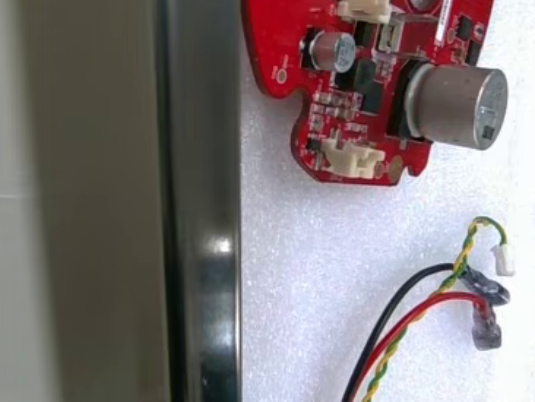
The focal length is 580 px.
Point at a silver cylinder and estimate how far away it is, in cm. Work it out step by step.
Location: (467, 107)
Edge pixels: (405, 98), (505, 112)
Size in the image = sqrt((505 - 405)^2 + (112 - 98)^2) = 101 px
Physical size ≈ 2.2 cm
Distance = focal length * physical size / size in the image = 580 * 2.2 / 101 = 12.6 cm
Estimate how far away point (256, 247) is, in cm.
12.8
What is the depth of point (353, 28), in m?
0.123
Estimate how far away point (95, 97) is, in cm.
9.7
